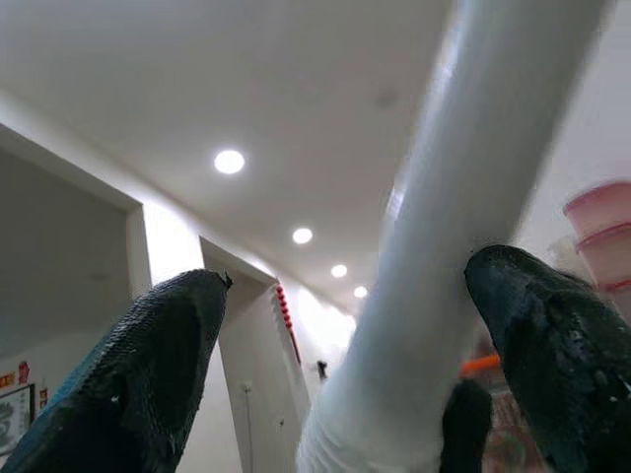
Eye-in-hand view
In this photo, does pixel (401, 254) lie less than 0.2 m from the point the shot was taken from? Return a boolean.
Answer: True
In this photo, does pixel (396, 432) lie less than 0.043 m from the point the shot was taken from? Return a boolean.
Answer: False
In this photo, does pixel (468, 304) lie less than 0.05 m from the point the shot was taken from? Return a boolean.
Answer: False
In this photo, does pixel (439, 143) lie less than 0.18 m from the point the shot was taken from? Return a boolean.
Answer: True
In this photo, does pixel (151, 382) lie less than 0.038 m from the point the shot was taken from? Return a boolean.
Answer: False
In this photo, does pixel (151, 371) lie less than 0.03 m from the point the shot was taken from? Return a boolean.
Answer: False
